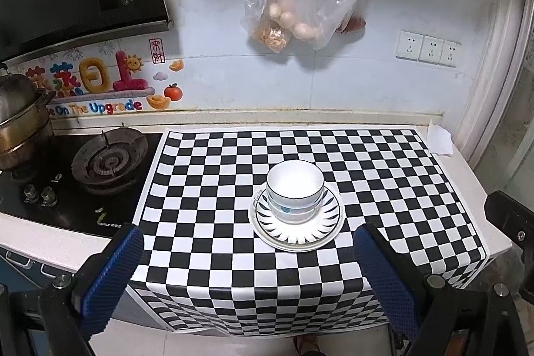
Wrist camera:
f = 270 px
How far is the gas stove @ (43, 193) from where the picture was taken? (in cm) Round it. Number only.
56

What's the white bowl @ (294, 181)'s width? (in cm) Round it. Number only.
10

Give me the direct distance from the gas stove @ (43, 193) to the white bowl @ (294, 181). (in cm) Round it. Number only.
64

